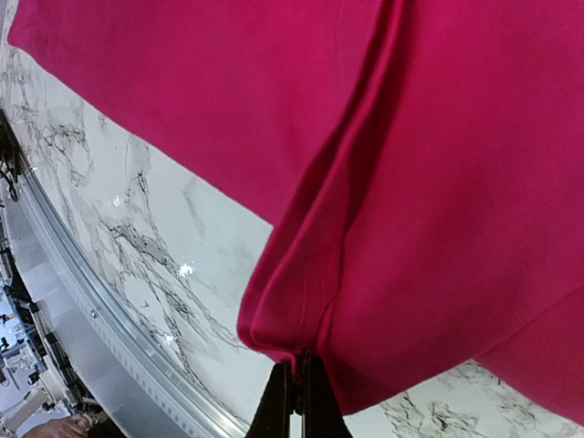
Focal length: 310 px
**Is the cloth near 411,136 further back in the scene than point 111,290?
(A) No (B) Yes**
(A)

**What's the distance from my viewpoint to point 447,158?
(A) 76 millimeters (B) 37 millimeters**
(A)

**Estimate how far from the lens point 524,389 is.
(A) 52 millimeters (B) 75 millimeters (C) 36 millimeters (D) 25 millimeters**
(B)

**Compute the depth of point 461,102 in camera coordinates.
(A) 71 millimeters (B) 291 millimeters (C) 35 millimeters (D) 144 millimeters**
(A)

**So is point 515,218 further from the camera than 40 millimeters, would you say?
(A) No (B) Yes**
(B)

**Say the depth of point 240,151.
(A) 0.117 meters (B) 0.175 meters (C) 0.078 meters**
(A)

